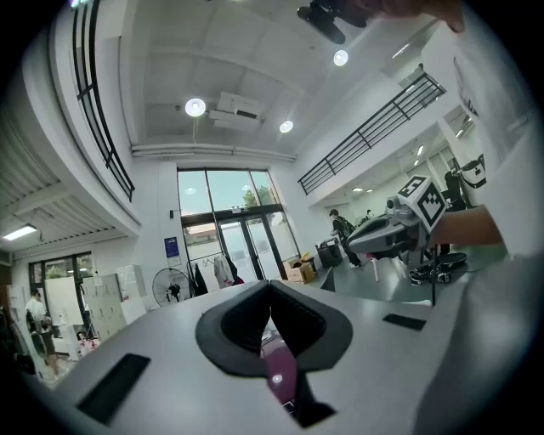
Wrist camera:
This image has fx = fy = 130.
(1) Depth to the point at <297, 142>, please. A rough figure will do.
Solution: It's about 212 inches away.
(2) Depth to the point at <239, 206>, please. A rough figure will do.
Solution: It's about 167 inches away.
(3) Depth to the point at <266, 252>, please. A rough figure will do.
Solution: It's about 160 inches away.
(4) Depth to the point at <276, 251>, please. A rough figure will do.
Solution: It's about 167 inches away.
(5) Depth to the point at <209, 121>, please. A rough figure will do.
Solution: It's about 137 inches away.
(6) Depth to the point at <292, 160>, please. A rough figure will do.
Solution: It's about 228 inches away.
